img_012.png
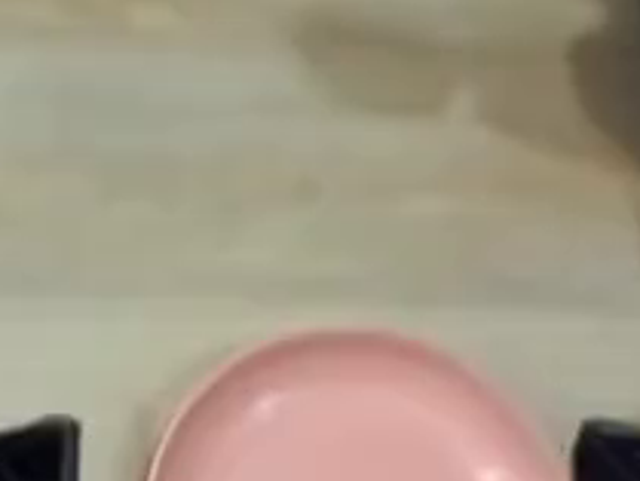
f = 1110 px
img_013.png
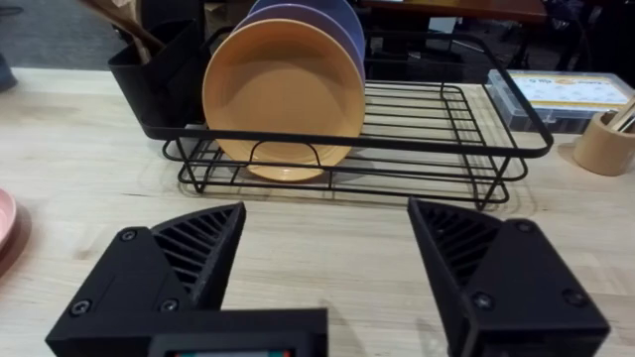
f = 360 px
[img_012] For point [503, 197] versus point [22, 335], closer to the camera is point [22, 335].
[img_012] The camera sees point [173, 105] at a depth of 525 millimeters.
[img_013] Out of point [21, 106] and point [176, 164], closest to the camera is point [176, 164].
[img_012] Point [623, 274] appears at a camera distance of 551 millimeters.
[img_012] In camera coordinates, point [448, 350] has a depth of 512 millimeters.
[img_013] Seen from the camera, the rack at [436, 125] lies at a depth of 528 millimeters.
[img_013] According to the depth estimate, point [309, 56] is 381 millimeters from the camera.
